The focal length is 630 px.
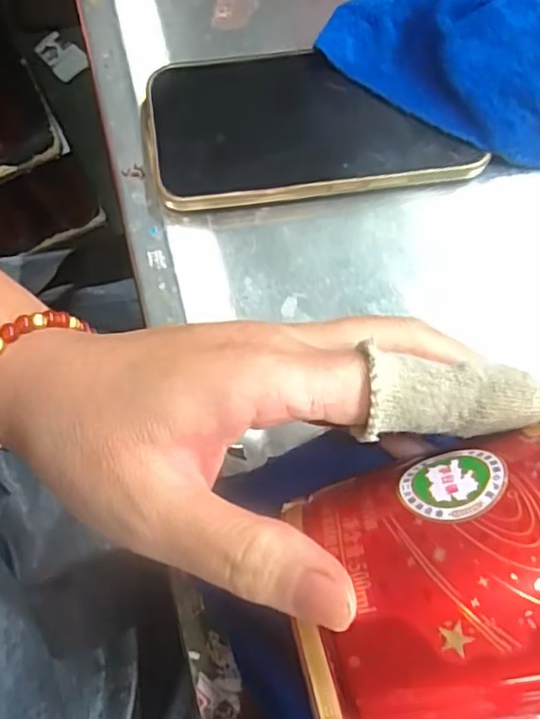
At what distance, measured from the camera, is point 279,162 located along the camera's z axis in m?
0.303

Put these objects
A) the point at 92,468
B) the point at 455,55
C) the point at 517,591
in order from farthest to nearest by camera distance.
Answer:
the point at 455,55
the point at 92,468
the point at 517,591

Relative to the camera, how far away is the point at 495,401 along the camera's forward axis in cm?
17.6

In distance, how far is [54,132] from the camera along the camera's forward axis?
73.4 cm

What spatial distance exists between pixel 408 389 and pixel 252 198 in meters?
0.160

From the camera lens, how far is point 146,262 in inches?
11.72

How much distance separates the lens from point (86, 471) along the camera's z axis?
17.3 centimetres

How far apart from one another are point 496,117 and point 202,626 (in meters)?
0.256

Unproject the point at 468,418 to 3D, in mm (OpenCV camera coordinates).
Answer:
(55, 17, 178)

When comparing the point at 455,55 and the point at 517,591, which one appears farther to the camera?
the point at 455,55

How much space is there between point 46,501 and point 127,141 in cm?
18.1

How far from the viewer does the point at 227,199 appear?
0.299 m

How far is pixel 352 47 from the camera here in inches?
12.40

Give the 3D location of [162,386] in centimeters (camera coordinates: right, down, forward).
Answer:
(-2.9, 0.8, 17.2)

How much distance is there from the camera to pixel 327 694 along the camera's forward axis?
157mm

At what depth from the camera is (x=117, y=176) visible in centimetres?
30.9

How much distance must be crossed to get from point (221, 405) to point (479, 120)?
20.8cm

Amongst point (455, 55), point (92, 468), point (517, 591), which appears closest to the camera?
point (517, 591)

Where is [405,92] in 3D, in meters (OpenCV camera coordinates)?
(0.065, -0.128, 0.311)

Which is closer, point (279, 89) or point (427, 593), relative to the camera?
point (427, 593)

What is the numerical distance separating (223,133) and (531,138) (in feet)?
0.470

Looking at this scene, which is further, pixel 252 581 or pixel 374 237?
pixel 374 237

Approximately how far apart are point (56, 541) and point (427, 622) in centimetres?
20.4
